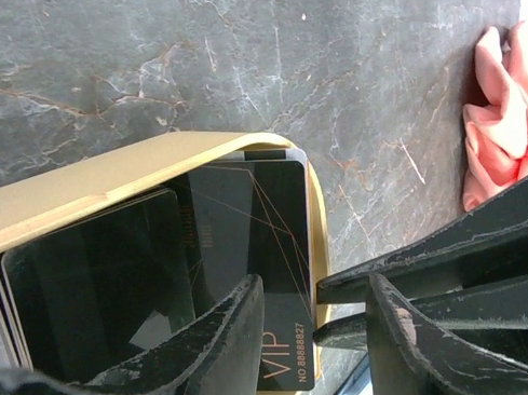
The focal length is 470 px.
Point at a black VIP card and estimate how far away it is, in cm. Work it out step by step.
Position in the image: (242, 198)
Endpoints: (191, 276), (308, 270)
Size in the image = √((308 − 191)² + (276 − 270)²) = 117 px
Physical size ≈ 3.9 cm
Distance = focal length × physical size ÷ size in the image = 470 × 3.9 ÷ 117 = 15.7 cm
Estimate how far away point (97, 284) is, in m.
0.135
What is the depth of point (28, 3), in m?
0.119
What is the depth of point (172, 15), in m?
0.157
